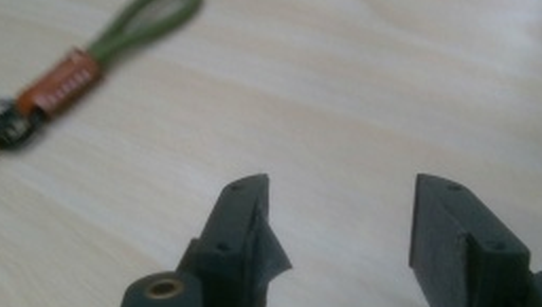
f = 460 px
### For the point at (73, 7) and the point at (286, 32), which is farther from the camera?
the point at (73, 7)

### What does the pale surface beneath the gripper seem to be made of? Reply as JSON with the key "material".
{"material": "wood or wood-look laminate"}

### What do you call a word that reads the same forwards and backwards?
A palindrome

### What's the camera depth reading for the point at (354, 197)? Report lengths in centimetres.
roughly 15.9 cm

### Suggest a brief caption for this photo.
Gripper jaws open near a corded keychain

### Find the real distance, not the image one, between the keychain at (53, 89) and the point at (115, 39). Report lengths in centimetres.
roughly 3.9 cm

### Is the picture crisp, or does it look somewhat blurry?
The picture looks somewhat blurry.

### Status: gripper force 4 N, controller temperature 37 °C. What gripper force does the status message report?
The reported gripper force is 4 N.

